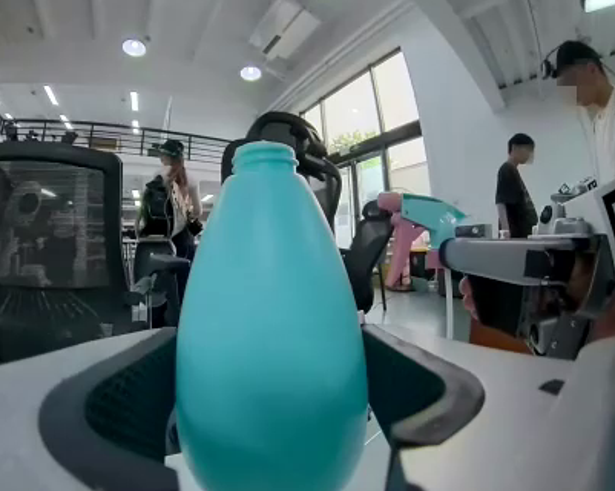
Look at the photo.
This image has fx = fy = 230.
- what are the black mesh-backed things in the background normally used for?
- sitting on
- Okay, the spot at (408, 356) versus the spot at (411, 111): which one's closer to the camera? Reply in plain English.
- The spot at (408, 356) is in front.
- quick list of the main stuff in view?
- bottle, gripper jaws, spray head, office chairs, people, windows, ceiling lights
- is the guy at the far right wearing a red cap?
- no, his cap is black
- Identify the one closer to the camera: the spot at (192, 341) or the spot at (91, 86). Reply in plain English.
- The spot at (192, 341).
